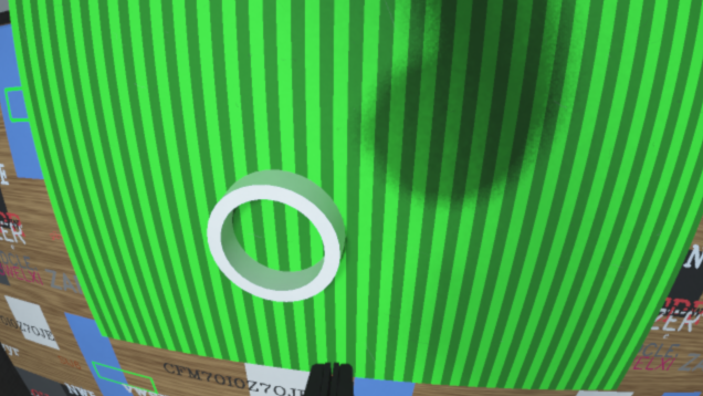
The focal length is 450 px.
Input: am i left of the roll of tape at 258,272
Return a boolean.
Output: false
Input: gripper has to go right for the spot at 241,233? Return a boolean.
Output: false
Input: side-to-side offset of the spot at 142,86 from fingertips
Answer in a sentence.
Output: I need to move sideways to line up with the spot at 142,86, and the move is 0.150 m left.
